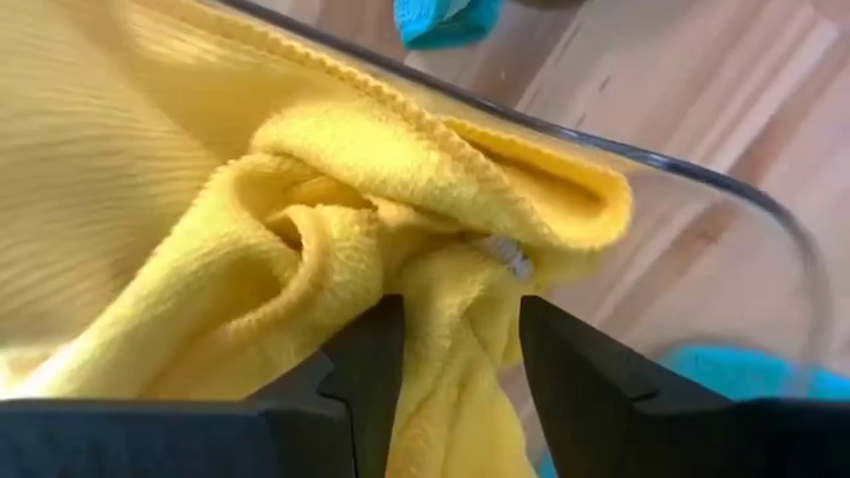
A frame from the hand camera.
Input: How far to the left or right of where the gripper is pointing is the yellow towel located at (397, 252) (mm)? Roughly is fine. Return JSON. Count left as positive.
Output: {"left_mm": 18}
